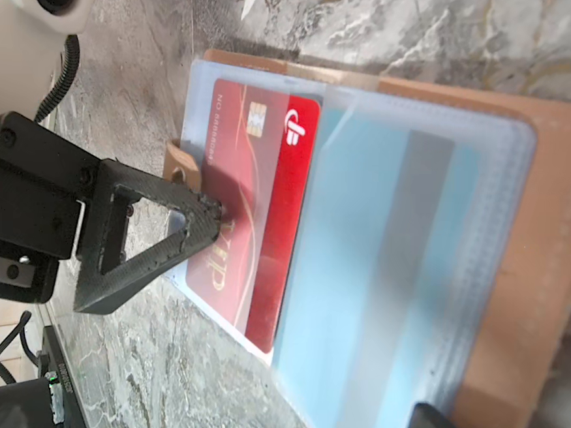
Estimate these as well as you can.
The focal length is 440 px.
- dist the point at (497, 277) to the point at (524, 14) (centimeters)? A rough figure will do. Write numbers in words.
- Five centimetres.
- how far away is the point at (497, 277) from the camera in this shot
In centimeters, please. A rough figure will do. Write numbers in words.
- Ten centimetres.
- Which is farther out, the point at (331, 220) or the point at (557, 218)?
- The point at (331, 220).
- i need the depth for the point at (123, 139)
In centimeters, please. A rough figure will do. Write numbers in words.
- Thirty centimetres.
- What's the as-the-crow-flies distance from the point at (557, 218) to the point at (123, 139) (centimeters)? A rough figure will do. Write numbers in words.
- Twenty-seven centimetres.
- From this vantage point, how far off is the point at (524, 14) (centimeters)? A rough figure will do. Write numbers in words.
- Ten centimetres.
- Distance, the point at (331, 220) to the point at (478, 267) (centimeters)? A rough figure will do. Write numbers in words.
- Four centimetres.
